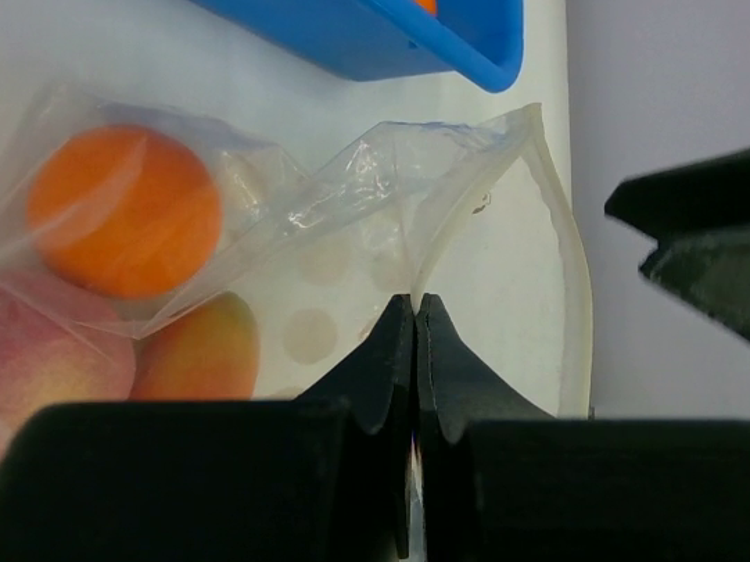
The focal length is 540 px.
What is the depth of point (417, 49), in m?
0.317
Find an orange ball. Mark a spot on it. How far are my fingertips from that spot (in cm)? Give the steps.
Where the fingertips would meet: at (415, 309), depth: about 14.9 cm
Orange ball: at (122, 207), depth: about 22.6 cm
Ahead = object depth - fingertip depth = 22.6 - 14.9 = 7.7 cm
Right of the fingertips: about -12.2 cm
Down from the fingertips: about -3.3 cm
Distance = sqrt(ahead^2 + right^2 + down^2) = sqrt(7.7^2 + (-12.2)^2 + (-3.3)^2) = 14.8 cm
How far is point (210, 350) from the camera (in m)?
0.250
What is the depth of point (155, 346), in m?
0.242
